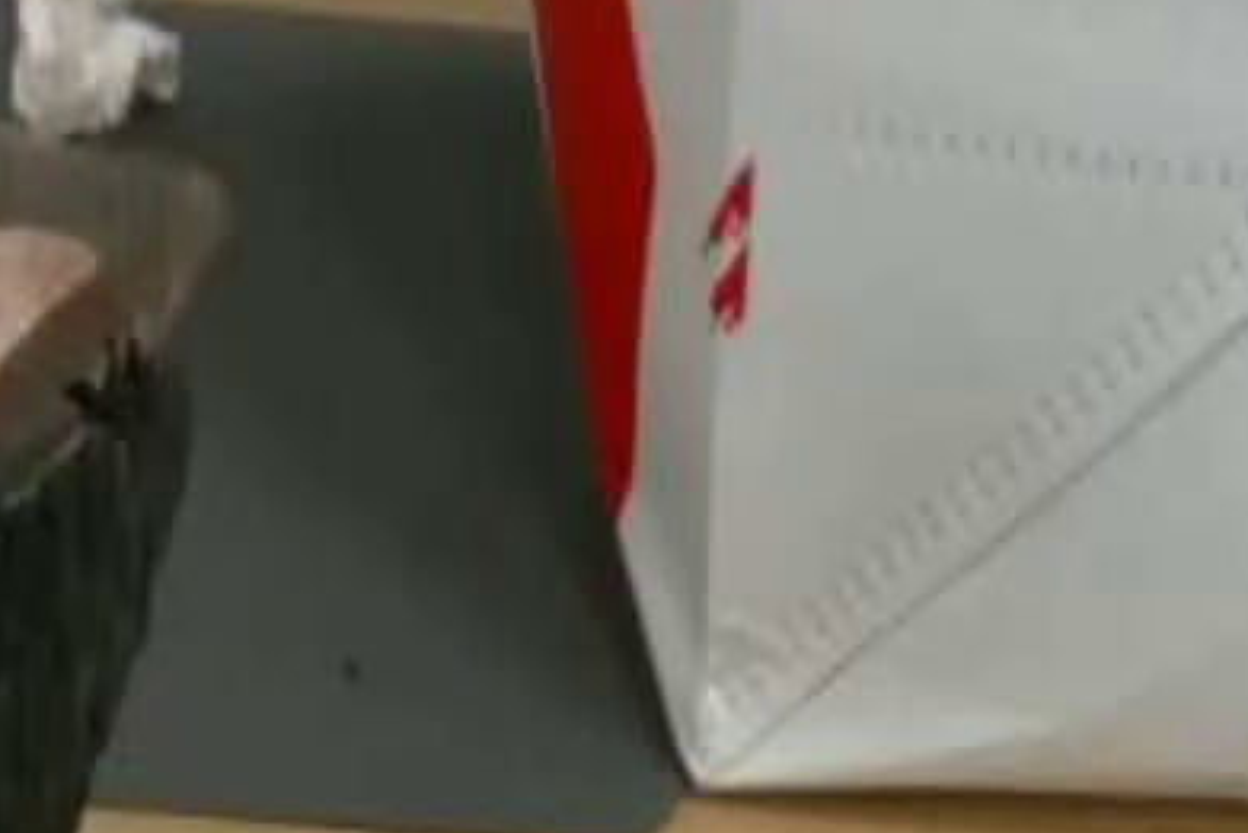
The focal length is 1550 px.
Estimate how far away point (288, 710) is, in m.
0.299
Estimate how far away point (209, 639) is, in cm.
31.4
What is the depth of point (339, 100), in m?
0.553
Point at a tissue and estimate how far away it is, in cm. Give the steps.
Pixel: (84, 30)
Endpoints: (14, 35), (173, 35)
Span in pixels = 173 − 14 = 159 px
Physical span ≈ 5.3 cm
Distance from the camera = focal length × physical span ÷ span in pixels = 1550 × 5.3 ÷ 159 = 51.7 cm
